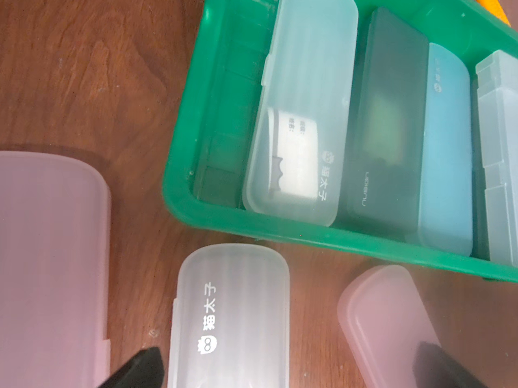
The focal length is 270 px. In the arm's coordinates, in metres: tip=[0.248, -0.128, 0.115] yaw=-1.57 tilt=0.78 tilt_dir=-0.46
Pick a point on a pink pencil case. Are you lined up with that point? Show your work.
Pink pencil case: pixel (8, 348)
Going straight down, the gripper lands at: (236, 315)
Offset right in the picture: about -0.110 m
Offset up in the picture: about -0.008 m
Picture right, in the arm's axes = (cos(yaw), sin(yaw)) = (cos(-1.57), sin(-1.57)) = (0.001, -1.000)
Picture up, in the arm's axes = (-sin(yaw), cos(yaw)) = (1.000, 0.001)
Move = offset right * picture right + offset up * picture up = -0.110 * (0.001, -1.000) + (-0.008) * (1.000, 0.001) = (-0.008, 0.110) m
Target = tip + move = (0.248, -0.128) + (-0.008, 0.110) = (0.240, -0.018) m
Distance to move = sqrt((-0.008)^2 + 0.110^2) = 0.110 m
Lined up (within 0.02 m)? 0.110 >= 0.02, so no
